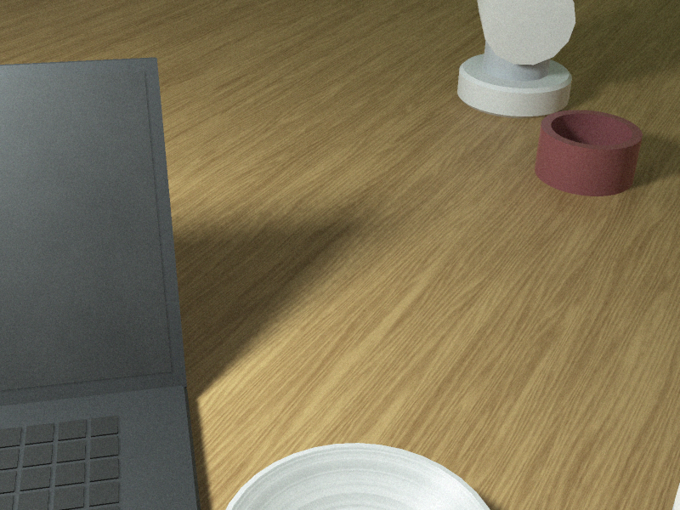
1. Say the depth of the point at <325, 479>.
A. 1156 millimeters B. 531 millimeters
B
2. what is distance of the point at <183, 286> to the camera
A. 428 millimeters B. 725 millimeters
B
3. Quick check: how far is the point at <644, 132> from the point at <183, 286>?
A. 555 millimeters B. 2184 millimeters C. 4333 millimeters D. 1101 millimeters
A
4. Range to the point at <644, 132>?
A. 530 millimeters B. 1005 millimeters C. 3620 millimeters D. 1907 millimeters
B
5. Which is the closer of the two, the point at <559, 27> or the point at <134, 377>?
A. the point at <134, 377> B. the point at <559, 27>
A
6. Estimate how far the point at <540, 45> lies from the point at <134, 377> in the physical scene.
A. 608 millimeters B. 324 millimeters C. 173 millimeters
A
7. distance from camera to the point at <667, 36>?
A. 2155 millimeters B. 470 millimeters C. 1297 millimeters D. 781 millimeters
C
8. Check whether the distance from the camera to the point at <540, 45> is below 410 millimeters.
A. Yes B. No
B
